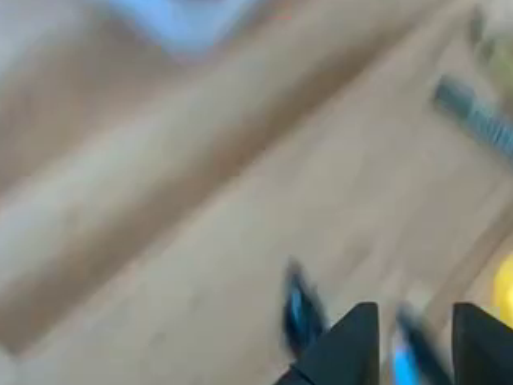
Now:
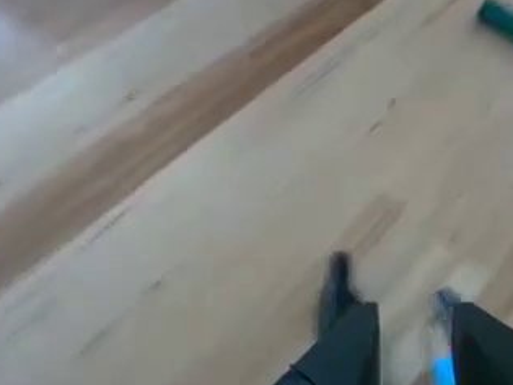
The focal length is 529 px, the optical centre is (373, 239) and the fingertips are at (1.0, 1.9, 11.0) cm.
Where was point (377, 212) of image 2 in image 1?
[354, 249]
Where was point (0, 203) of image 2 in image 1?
[81, 229]
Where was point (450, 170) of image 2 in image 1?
[407, 217]
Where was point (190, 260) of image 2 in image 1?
[222, 278]
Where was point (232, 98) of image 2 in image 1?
[251, 152]
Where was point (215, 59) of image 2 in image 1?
[238, 120]
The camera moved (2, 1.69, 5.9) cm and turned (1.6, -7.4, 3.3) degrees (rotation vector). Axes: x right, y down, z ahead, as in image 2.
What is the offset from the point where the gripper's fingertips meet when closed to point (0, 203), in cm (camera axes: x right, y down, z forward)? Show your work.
In image 1: (81, 229)
Lens distortion: small
Without the rotation = (81, 229) rotated by (-1.6, 7.4, -3.3) degrees = (165, 258)
Parallax in x = 165 - 0 = 165 px
Pixels from centre = 165 - 373 = -208 px
Depth = (focal length · move right - pixels from centre · move ahead) / parallax = (529 · 2 - (-208) · 5.9) / 165 = (1058 - (-1227.2)) / 165 = 2285.2 / 165 = 13.8 cm
Right of the camera = (x - centre x) · depth / focal length = (0 - 373) · 13.8 / 529 = -9.7 cm
Down from the camera = (y - centre y) · depth / focal length = (203 - 239) · 13.8 / 529 = -0.9 cm
From the fingertips = (right, down, depth) - fingertips = (-9.7, -0.9, 13.8) - (1.0, 1.9, 11.0) = (-10.7, -2.8, 2.8) cm
Is that point where the fingertips would close? no
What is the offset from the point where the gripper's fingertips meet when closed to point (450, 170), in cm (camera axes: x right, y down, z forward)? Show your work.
In image 1: (407, 217)
Lens distortion: small
Without the rotation = (407, 217) rotated by (-1.6, 7.4, -3.3) degrees = (476, 228)
Parallax in y = 228 - 170 = 58 px
Pixels from centre = 228 - 239 = -11 px
Depth = (focal length · move down - pixels from centre · move ahead) / parallax = (529 · 1.69 - (-11) · 5.9) / 58 = (894.01 - (-64.9)) / 58 = 958.91 / 58 = 16.5 cm
Right of the camera = (x - centre x) · depth / focal length = (450 - 373) · 16.5 / 529 = 2.4 cm
Down from the camera = (y - centre y) · depth / focal length = (170 - 239) · 16.5 / 529 = -2.2 cm
From the fingertips = (right, down, depth) - fingertips = (2.4, -2.2, 16.5) - (1.0, 1.9, 11.0) = (1.4, -4.1, 5.5) cm
Is that point where the fingertips would close? no
